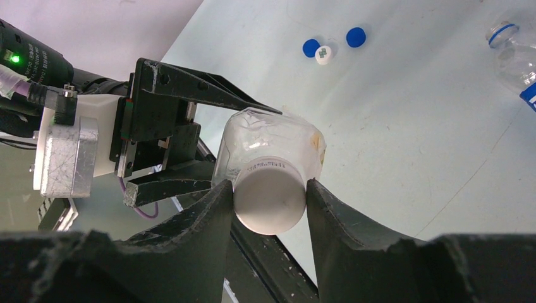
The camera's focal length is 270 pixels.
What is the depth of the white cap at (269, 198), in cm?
14.9
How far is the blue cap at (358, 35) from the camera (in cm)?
41.9
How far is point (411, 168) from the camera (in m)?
0.37
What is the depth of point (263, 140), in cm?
18.2
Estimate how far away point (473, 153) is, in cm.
34.1
